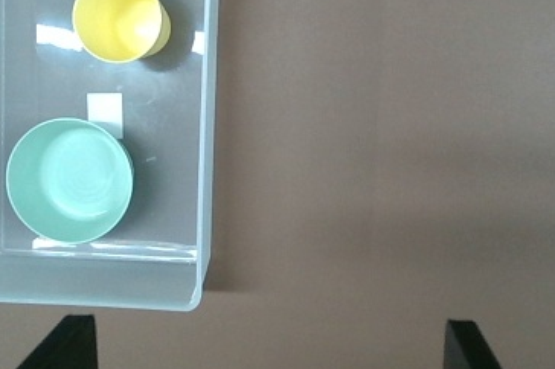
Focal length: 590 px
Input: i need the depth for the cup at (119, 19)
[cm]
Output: Roughly 58.3 cm.
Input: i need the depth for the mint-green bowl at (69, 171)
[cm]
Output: Roughly 59.8 cm.
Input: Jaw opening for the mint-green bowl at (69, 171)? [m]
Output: Best guess: 0.115 m.
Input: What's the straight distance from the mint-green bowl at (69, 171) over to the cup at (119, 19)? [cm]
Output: Approximately 16.2 cm.
